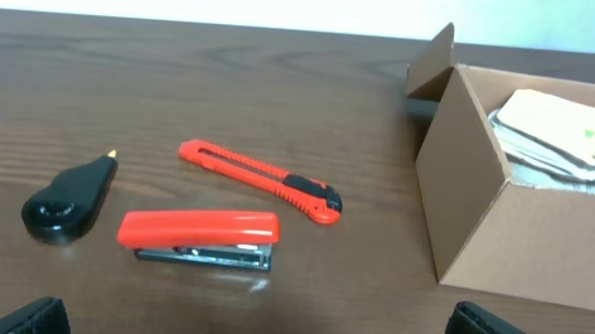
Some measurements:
Question: If the image were spun a whole turn in its own plane, would the red box cutter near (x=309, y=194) lie to the right or left of the red stapler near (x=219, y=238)?
Answer: right

Question: A vertical partition drawn in the image halfway between the red stapler and the red box cutter splits the picture in two. Which part holds the red box cutter: left or right?
Answer: right

